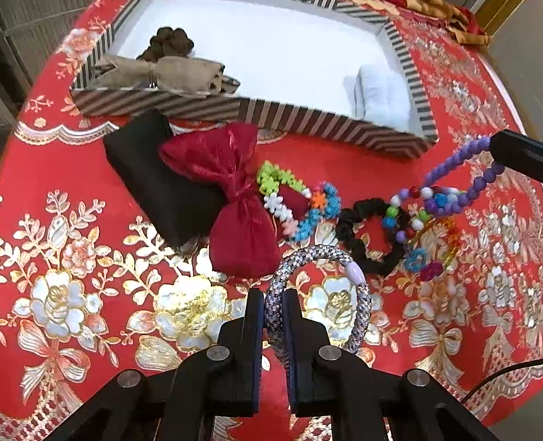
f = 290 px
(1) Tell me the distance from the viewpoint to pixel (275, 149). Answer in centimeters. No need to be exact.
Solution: Estimated at 23 centimeters.
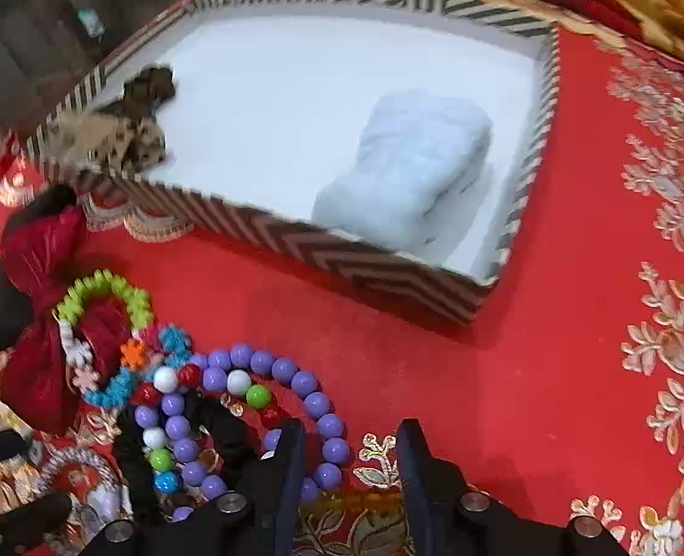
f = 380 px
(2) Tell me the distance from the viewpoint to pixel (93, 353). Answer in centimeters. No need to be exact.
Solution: Estimated at 14 centimeters.
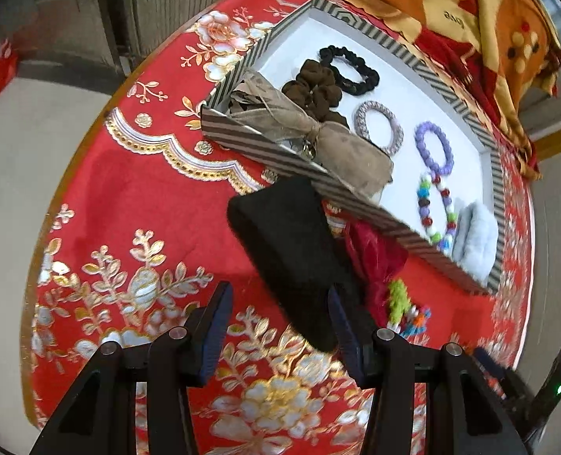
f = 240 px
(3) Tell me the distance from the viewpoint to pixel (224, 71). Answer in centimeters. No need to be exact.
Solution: Estimated at 17 centimeters.
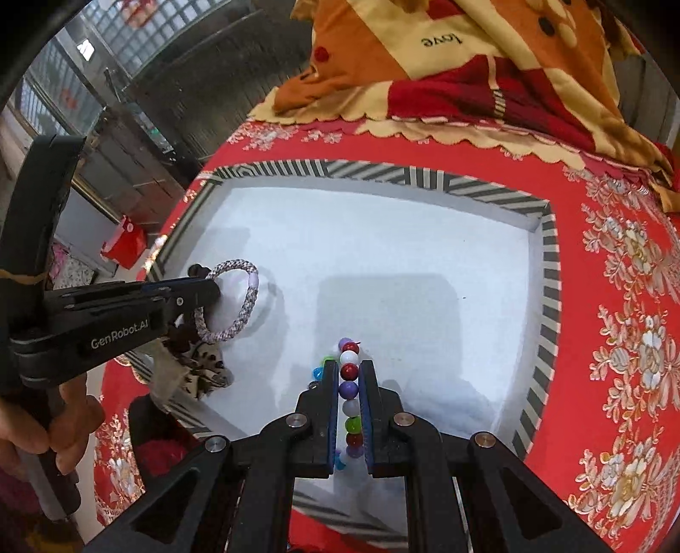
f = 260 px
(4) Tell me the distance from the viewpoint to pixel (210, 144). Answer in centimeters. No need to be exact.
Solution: Estimated at 77 centimeters.
